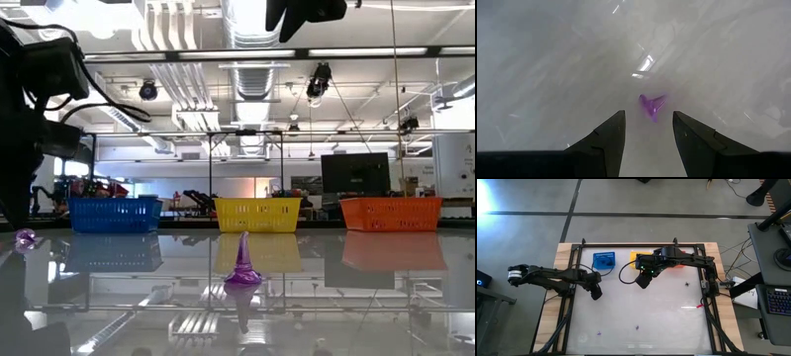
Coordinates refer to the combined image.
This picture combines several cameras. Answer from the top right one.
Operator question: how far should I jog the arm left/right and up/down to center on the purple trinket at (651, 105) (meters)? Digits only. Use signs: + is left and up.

-0.003, 0.001

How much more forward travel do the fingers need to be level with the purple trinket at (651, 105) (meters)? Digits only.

0.018

